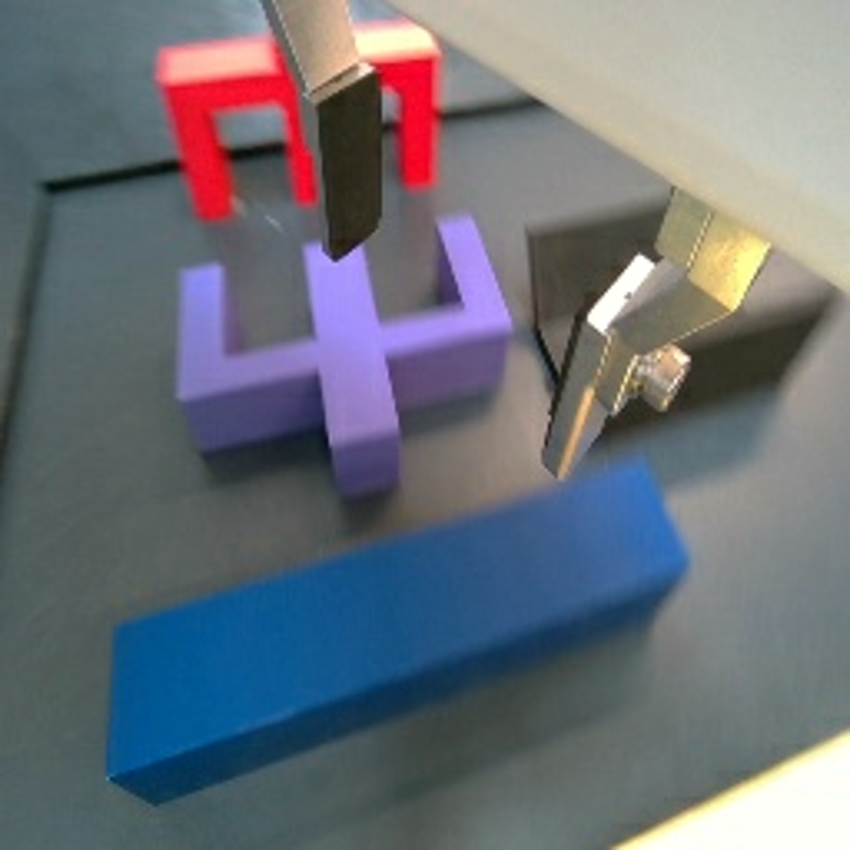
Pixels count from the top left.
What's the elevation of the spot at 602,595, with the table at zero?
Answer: 37 millimeters
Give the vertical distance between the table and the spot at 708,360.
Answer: 35 millimeters
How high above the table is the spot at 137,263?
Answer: 0 millimeters
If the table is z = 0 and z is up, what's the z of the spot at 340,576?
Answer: 37 millimeters
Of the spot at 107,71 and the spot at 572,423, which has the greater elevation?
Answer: the spot at 572,423
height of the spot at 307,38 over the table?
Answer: 149 millimeters
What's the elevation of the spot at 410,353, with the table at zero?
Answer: 28 millimeters
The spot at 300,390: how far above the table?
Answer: 22 millimeters
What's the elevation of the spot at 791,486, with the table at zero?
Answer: 0 millimeters
